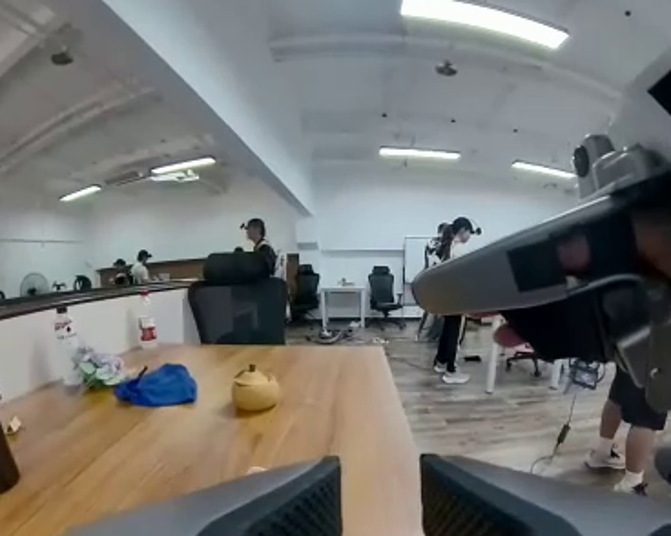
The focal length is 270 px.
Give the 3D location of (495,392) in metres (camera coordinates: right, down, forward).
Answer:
(1.408, 1.071, 1.995)

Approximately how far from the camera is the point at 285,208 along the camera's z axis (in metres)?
5.33

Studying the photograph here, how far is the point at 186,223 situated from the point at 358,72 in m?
4.15

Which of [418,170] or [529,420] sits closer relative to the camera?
[529,420]

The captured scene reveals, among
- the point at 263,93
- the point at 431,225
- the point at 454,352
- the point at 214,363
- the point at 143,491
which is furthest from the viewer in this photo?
the point at 431,225

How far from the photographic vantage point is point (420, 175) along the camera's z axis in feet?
16.57

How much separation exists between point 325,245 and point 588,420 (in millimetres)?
4703

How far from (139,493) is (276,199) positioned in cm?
540.6

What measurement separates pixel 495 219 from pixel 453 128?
197.6 centimetres

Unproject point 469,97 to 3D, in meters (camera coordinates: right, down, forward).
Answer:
(1.684, -2.353, 3.237)

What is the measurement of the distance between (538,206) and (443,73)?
4.16m

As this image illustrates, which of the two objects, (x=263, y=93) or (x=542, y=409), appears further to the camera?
(x=263, y=93)

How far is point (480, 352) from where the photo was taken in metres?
3.13

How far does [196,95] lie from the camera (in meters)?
1.54

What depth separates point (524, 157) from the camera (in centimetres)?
431.9

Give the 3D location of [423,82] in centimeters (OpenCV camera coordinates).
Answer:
(101.9, -235.7, 312.0)

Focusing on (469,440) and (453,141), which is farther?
(453,141)

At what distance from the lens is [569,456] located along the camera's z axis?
1.02m

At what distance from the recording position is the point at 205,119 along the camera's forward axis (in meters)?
1.83

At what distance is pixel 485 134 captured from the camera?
4.01 m

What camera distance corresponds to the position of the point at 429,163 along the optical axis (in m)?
5.03

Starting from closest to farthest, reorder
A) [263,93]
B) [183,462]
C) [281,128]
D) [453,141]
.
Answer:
[183,462] → [263,93] → [281,128] → [453,141]
